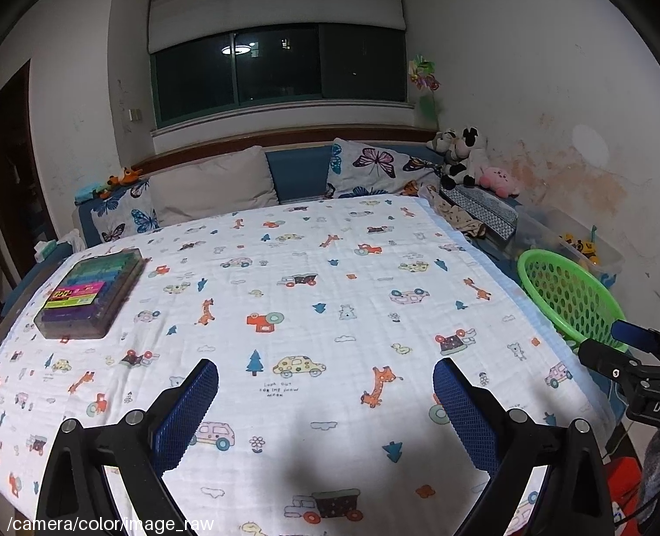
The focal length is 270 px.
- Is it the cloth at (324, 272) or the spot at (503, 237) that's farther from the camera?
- The farther one is the spot at (503, 237).
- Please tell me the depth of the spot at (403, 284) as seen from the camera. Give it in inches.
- It's roughly 14.1 in from the lens.
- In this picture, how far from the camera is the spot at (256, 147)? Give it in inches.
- Roughly 45.9 in from the viewpoint.
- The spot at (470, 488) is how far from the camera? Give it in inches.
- That's 5.3 in.
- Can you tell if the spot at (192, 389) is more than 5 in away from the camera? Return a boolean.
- false
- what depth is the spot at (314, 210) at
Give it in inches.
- Its depth is about 23.6 in.
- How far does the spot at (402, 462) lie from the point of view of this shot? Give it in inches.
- 6.5 in.
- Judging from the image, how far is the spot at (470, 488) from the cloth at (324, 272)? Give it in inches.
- Looks like 12.8 in.
